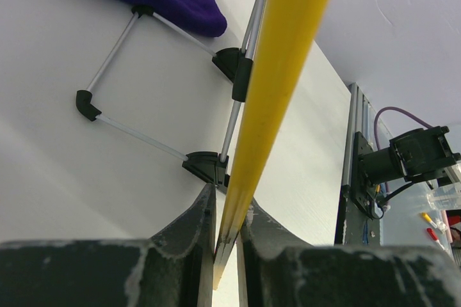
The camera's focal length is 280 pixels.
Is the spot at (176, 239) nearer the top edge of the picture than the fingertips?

no

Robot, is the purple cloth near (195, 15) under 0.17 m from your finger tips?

no

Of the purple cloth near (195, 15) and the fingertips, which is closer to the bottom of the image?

the fingertips

